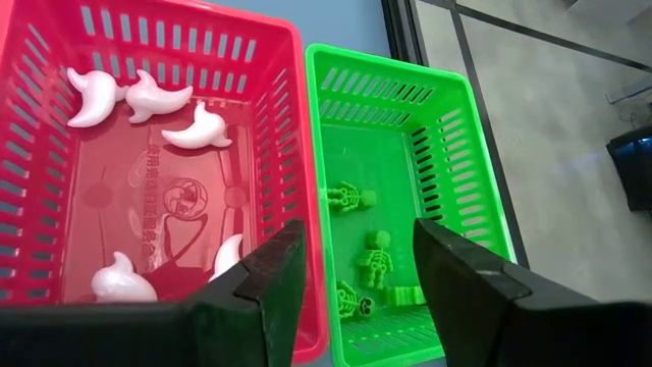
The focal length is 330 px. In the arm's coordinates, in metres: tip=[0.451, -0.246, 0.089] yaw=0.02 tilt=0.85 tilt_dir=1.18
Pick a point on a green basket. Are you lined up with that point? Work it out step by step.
Green basket: at (399, 138)
Spot straight below the gripper: (321, 255)
Gap right in the image ≈ 0.081 m
Gap up in the image ≈ 0.098 m
Image right, in the arm's axes = (cos(yaw), sin(yaw)) = (cos(0.02), sin(0.02)) = (1.000, 0.020)
Image up, in the arm's axes = (-sin(yaw), cos(yaw)) = (-0.020, 1.000)
Move = gap right · image right + gap up · image up = 0.081 · (1.000, 0.020) + 0.098 · (-0.020, 1.000) = (0.079, 0.100) m
Target = tip + move = (0.451, -0.246) + (0.079, 0.100) = (0.530, -0.146) m
Length of the move = √(0.079² + 0.100²) = 0.127 m
Lined up (within 0.02 m)? 0.127 ≥ 0.02, so no
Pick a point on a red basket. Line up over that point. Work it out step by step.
Red basket: at (107, 192)
Spot straight below the gripper: (321, 255)
Gap right in the image ≈ -0.087 m
Gap up in the image ≈ 0.032 m
Image right, in the arm's axes = (cos(yaw), sin(yaw)) = (cos(0.02), sin(0.02)) = (1.000, 0.020)
Image up, in the arm's axes = (-sin(yaw), cos(yaw)) = (-0.020, 1.000)
Move = gap right · image right + gap up · image up = -0.087 · (1.000, 0.020) + 0.032 · (-0.020, 1.000) = (-0.088, 0.030) m
Target = tip + move = (0.451, -0.246) + (-0.088, 0.030) = (0.363, -0.216) m
Length of the move = √((-0.088)² + 0.030²) = 0.093 m
Lined up before moving (within 0.02 m)? 0.093 ≥ 0.02, so no
